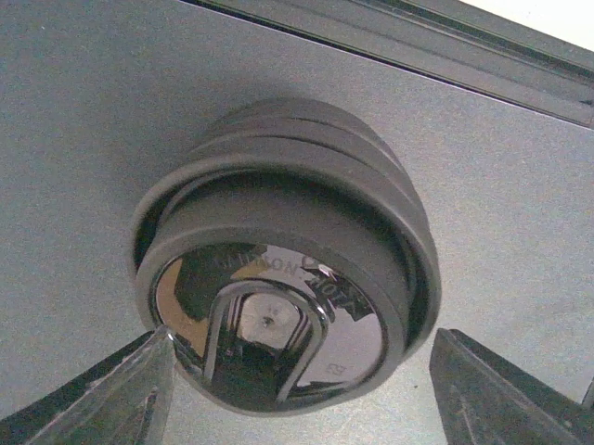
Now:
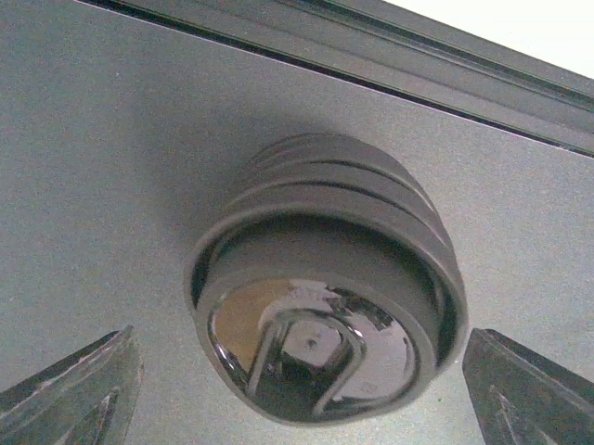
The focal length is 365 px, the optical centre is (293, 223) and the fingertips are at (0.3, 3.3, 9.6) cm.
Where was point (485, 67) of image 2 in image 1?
[463, 33]
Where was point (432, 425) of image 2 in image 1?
[409, 413]
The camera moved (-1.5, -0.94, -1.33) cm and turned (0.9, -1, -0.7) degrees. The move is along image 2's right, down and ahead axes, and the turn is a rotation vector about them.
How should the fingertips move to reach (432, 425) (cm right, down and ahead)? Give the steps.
In image 1: (409, 413)
Lens distortion: small, but the point shifts too little to triangulate reliably
Estimated depth ≈ 20.6 cm
Right of the camera ≈ 8.0 cm
Down from the camera ≈ 11.6 cm
Offset = (right, down, depth) − fingertips = (8.0, 11.6, 20.6) − (0.3, 3.3, 9.6) = (7.7, 8.3, 11.0) cm
If I closed now, would that point be between the fingertips? no
